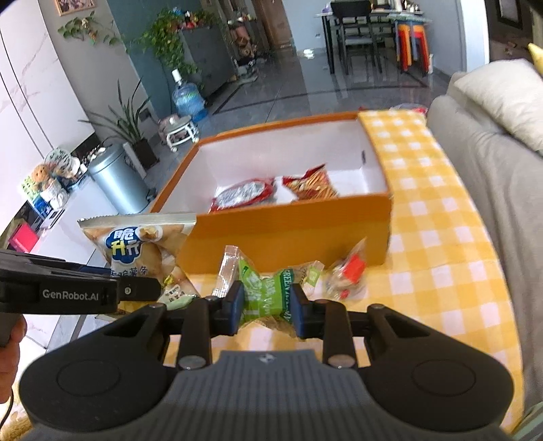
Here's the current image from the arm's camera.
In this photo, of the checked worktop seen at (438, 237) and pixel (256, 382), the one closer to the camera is pixel (256, 382).
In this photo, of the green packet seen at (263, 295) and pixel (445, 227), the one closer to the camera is the green packet seen at (263, 295).
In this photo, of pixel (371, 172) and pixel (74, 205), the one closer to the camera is pixel (371, 172).
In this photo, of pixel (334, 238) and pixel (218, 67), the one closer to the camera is pixel (334, 238).
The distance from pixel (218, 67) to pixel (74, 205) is 254.6 cm.
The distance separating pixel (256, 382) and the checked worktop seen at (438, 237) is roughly 34.6 cm.
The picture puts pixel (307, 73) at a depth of 264.1 cm.
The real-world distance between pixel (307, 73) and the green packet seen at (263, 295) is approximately 319.5 cm.
